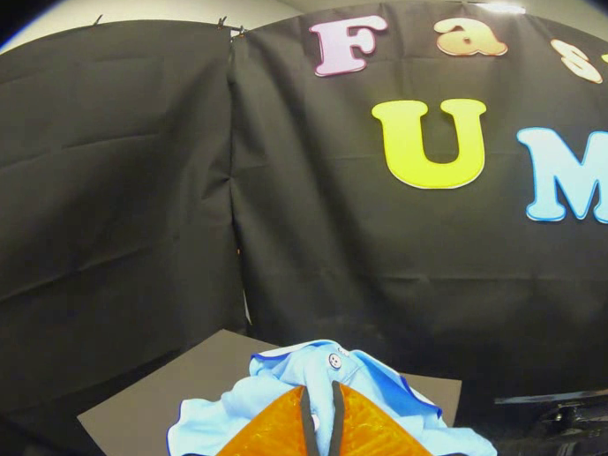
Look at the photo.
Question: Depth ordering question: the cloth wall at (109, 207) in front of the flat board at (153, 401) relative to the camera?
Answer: No

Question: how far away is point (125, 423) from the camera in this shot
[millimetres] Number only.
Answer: 209

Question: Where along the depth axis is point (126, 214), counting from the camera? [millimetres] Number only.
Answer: 650

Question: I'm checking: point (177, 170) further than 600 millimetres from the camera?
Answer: Yes

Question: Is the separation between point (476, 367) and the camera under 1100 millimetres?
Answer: Yes

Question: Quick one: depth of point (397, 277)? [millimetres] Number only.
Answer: 790

